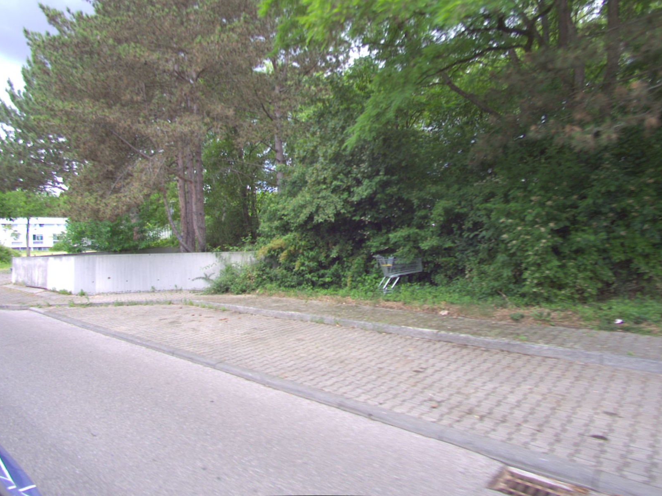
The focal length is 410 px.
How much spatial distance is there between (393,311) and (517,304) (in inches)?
85.5

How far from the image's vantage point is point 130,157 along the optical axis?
13.2 meters

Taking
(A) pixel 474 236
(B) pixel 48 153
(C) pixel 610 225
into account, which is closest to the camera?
(C) pixel 610 225

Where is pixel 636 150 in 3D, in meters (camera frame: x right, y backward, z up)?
(5.24, -7.21, 1.62)

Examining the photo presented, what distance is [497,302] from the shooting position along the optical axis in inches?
298

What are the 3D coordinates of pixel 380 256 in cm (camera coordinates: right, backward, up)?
(112, -930, -17)

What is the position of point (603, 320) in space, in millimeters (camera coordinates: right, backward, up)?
(3961, -6117, -1027)

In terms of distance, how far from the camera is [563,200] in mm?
6967

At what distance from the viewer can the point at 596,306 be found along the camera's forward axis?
6716 millimetres

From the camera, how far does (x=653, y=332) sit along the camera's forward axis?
18.3 ft

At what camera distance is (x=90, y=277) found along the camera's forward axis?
1189 cm

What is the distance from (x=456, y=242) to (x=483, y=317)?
101 inches

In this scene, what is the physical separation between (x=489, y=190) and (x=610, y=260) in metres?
2.33

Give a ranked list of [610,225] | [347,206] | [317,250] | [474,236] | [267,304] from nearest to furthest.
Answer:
1. [610,225]
2. [474,236]
3. [267,304]
4. [347,206]
5. [317,250]

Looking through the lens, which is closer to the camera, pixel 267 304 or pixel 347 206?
pixel 267 304

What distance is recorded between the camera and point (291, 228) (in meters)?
11.8

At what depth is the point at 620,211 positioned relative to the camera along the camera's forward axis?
6.87 metres

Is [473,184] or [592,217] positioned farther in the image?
[473,184]

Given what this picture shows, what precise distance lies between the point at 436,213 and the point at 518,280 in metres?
2.11

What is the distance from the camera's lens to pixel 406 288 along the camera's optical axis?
918 centimetres

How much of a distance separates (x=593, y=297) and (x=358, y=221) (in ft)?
17.6

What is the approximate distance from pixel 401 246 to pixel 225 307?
443 centimetres

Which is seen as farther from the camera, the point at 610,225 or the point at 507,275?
the point at 507,275
